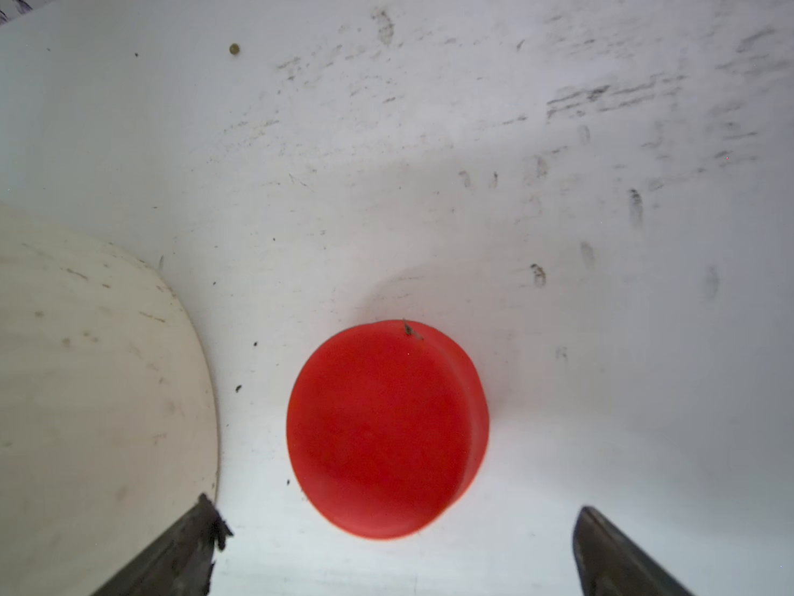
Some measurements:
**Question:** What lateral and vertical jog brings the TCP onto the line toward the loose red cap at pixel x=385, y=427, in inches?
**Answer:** 0.1 inches left, then 0.3 inches up

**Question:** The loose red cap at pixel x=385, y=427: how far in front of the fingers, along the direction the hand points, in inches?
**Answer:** ~1.1 inches

